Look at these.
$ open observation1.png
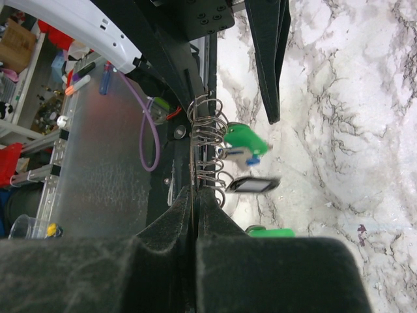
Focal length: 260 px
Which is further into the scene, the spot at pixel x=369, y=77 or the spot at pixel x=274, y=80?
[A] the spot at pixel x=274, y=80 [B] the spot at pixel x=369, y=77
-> [B]
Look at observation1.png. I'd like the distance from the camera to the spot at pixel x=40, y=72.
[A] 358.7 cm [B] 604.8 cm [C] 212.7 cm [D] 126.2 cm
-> [C]
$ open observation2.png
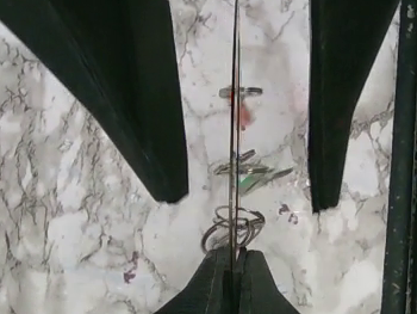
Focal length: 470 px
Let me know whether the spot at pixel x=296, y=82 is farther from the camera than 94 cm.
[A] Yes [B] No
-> [B]
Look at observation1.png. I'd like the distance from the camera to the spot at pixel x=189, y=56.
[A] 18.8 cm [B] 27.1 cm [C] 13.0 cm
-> [A]
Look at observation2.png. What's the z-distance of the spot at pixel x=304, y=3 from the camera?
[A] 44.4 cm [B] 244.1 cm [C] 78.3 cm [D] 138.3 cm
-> [A]
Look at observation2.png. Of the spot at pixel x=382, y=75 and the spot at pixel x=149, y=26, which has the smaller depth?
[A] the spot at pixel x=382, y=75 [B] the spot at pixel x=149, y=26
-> [B]
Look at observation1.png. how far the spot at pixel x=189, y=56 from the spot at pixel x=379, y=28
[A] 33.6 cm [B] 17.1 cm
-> [A]
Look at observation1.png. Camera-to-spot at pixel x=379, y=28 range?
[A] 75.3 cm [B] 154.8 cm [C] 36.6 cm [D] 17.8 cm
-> [C]
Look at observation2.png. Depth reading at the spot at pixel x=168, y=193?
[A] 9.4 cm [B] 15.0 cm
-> [B]
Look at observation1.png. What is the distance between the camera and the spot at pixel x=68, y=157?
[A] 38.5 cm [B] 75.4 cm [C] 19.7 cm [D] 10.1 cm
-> [B]
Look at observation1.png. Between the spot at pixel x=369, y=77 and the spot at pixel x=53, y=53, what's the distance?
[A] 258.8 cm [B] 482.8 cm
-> [A]
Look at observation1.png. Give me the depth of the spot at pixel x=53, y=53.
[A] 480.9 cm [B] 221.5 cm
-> [B]
